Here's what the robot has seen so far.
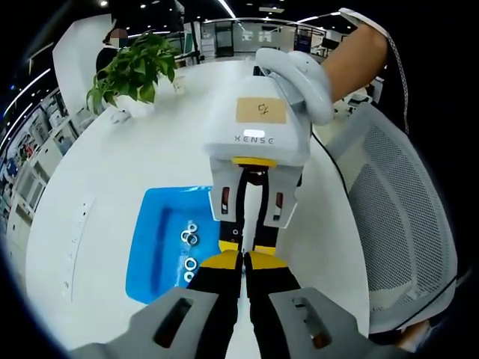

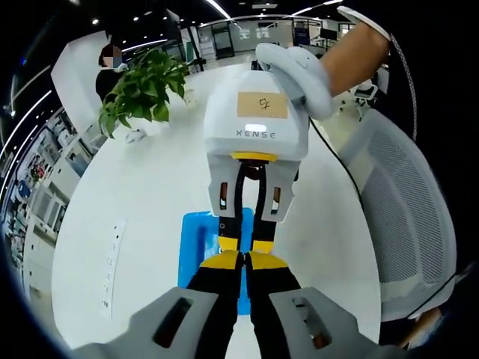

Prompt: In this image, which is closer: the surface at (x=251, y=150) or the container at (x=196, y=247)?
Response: the surface at (x=251, y=150)

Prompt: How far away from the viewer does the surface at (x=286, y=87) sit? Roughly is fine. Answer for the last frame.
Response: 8 centimeters

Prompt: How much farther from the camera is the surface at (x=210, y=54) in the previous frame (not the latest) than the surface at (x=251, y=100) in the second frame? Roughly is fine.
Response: 449 centimeters

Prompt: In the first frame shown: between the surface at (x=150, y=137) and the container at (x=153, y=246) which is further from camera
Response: the surface at (x=150, y=137)

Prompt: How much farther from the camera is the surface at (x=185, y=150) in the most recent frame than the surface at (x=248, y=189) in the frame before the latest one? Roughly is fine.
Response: 19 centimeters

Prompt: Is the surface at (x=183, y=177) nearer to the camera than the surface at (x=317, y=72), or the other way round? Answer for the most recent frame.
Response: the surface at (x=317, y=72)

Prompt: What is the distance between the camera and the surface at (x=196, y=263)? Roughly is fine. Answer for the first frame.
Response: 19 centimeters

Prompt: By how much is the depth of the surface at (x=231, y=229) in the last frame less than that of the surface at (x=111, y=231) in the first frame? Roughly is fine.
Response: 6 centimeters

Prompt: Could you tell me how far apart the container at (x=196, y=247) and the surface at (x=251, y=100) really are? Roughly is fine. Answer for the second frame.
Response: 27 centimeters

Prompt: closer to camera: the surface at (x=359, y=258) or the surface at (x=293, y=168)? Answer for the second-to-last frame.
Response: the surface at (x=293, y=168)

